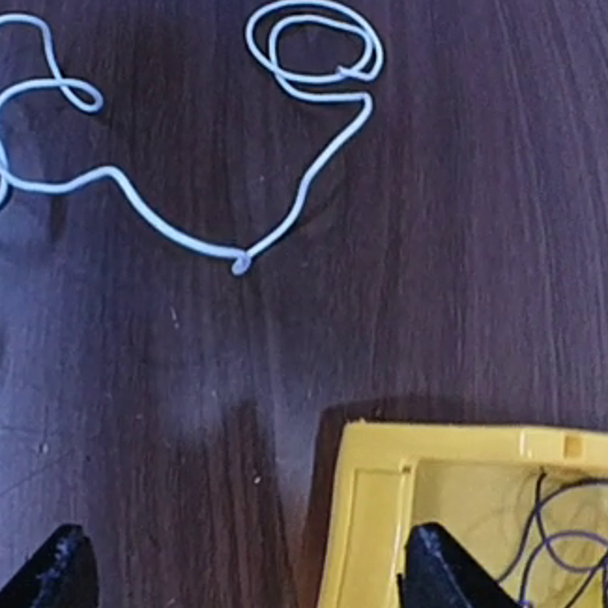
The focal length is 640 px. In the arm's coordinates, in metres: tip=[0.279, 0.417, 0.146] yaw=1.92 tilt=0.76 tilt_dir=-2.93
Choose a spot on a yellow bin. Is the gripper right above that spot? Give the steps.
Yellow bin: pixel (390, 489)
Going straight down, the gripper lands at: (203, 492)
Offset right in the picture ~ 0.056 m
Offset up in the picture ~ 0.002 m
Picture right, in the arm's axes = (cos(yaw), sin(yaw)) = (cos(1.92), sin(1.92)) = (-0.342, 0.940)
Picture up, in the arm's axes = (-sin(yaw), cos(yaw)) = (-0.940, -0.342)
Move = offset right * picture right + offset up * picture up = 0.056 * (-0.342, 0.940) + 0.002 * (-0.940, -0.342) = (-0.021, 0.052) m
Goal = tip + move = (0.279, 0.417) + (-0.021, 0.052) = (0.258, 0.469) m
Distance to move = sqrt((-0.021)**2 + 0.052**2) = 0.056 m
Lined up (within 0.02 m)? 0.056 >= 0.02, so no
